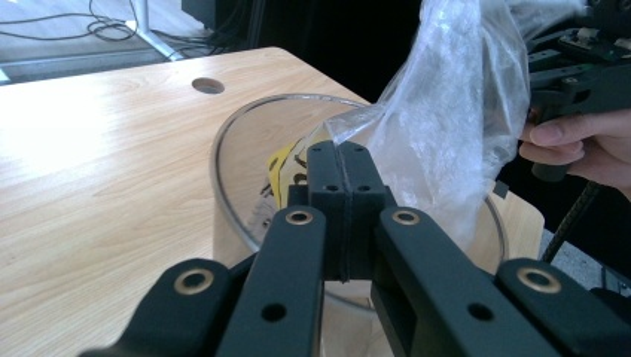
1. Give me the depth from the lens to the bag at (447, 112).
15.8 centimetres.
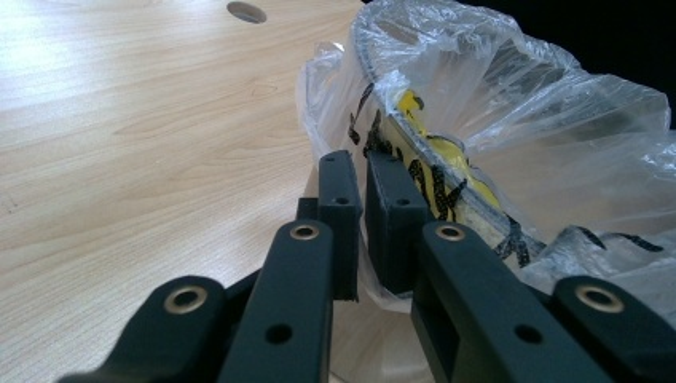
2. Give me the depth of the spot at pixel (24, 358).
15.6 centimetres.
